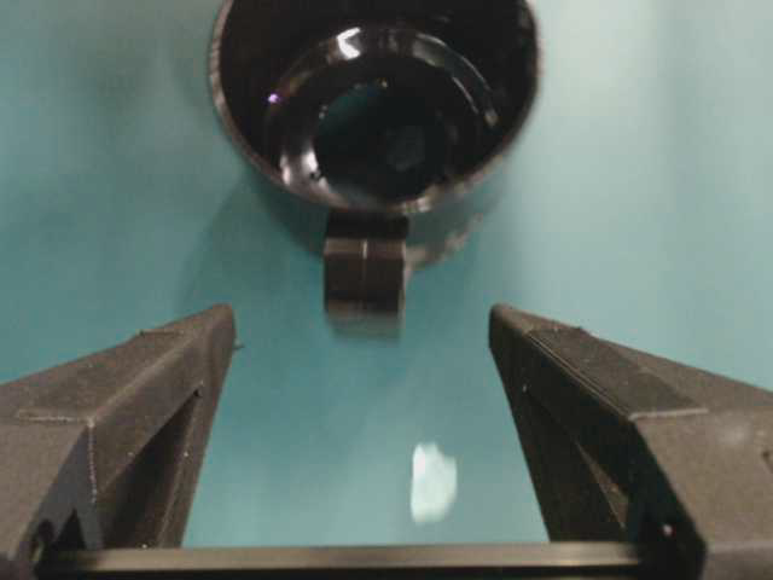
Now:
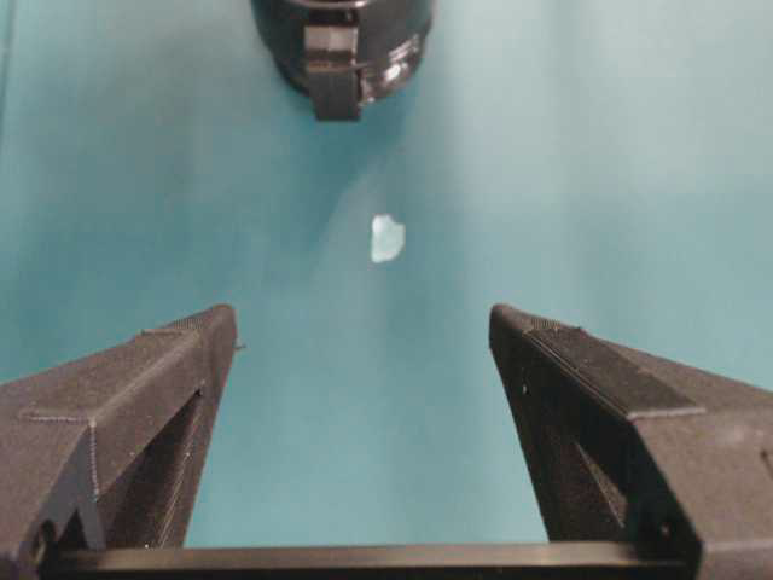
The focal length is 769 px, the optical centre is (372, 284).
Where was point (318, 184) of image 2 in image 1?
[336, 392]
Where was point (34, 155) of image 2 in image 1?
out of view
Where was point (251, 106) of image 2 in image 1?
[244, 270]
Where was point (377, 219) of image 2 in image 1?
[418, 449]
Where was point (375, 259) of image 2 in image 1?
[415, 510]
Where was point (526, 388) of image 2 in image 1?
on the gripper
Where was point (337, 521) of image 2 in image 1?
out of view
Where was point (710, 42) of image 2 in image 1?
out of view
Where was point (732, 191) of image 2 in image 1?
out of view
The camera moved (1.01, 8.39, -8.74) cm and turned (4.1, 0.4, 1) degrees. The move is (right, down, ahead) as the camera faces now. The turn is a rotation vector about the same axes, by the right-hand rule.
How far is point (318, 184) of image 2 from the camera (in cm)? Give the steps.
Match in image 1: (336, 392)
Lens distortion: small
Without the rotation = (336, 392) rotated by (-4.1, -0.4, -1) degrees = (333, 449)
Disparity in y = 449 − 184 = 265 px
Pixels from centre = 449 − 284 = 165 px
Depth = (focal length × move down − pixels from centre × move ahead) ÷ disparity = (769 × 8.39 − 165 × (-8.74)) ÷ 265 = (6451.91 − (-1442.1)) ÷ 265 = 7894.01 ÷ 265 = 29.8 cm
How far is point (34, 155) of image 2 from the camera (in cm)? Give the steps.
Match in image 1: out of view, so can't triangulate
Estimated depth ≈ 30.6 cm
